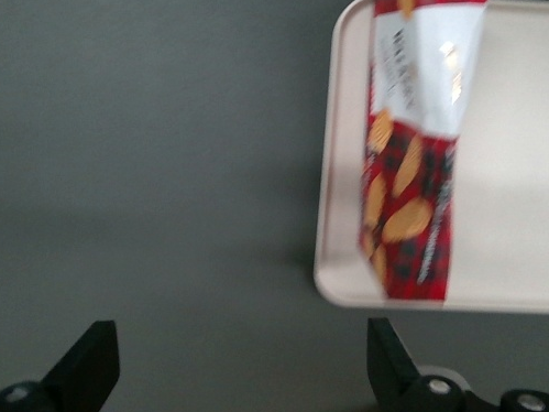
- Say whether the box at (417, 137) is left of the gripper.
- no
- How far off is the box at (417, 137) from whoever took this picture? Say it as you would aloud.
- two hundred fifty-two millimetres
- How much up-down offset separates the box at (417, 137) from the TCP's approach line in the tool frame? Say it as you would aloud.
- up by sixty-six millimetres
